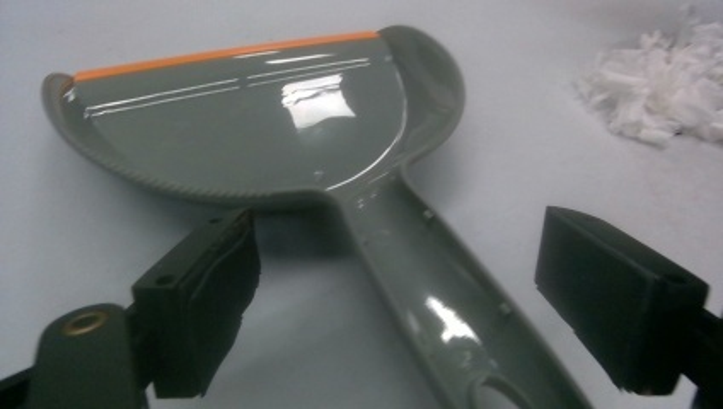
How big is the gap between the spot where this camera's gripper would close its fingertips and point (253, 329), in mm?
57

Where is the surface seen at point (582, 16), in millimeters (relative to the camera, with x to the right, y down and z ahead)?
(190, -163, 317)

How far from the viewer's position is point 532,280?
14.4 centimetres

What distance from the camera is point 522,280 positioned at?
0.14 metres

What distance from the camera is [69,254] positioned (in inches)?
5.21

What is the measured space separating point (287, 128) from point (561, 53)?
0.705 feet

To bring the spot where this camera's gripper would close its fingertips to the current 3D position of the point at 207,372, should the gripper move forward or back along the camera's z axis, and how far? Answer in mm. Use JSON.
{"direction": "back", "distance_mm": 44}

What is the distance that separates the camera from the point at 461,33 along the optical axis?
0.27 meters

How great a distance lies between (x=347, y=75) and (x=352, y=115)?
3.5 centimetres

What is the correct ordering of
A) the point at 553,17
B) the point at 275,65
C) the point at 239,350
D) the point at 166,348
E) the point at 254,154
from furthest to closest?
1. the point at 553,17
2. the point at 275,65
3. the point at 254,154
4. the point at 239,350
5. the point at 166,348

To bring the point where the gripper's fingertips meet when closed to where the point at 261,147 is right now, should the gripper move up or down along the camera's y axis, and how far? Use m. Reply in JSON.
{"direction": "up", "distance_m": 0.034}

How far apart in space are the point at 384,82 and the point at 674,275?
0.18 metres

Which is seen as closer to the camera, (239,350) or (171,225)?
(239,350)

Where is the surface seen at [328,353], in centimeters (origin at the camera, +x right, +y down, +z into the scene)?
(-1.1, 4.8, 11.8)

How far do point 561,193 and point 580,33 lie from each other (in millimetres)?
195

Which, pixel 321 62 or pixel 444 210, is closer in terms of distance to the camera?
pixel 444 210

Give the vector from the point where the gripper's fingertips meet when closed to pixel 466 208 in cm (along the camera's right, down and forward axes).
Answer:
(3.7, -0.6, 5.0)

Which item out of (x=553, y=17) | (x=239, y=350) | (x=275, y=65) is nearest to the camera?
(x=239, y=350)

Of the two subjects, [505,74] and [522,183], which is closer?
[522,183]

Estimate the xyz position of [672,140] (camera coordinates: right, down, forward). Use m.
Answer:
(0.180, -0.037, 0.213)

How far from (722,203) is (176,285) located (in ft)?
0.79

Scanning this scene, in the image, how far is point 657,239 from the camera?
164 millimetres

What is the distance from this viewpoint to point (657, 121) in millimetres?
221

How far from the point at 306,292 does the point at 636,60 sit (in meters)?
0.29

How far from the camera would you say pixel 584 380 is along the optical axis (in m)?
0.12

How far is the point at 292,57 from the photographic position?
22.0 centimetres

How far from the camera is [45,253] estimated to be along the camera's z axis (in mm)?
132
